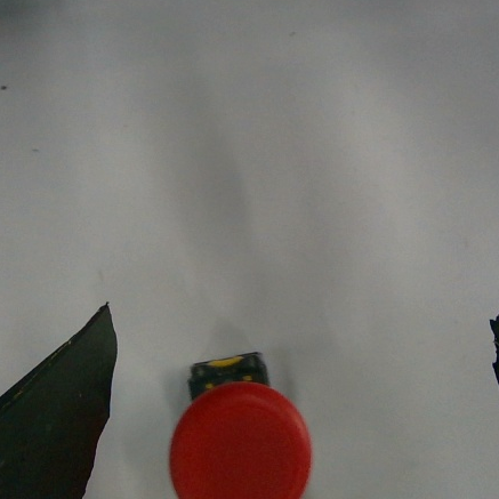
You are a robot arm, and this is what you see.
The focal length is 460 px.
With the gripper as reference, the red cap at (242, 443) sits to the left.
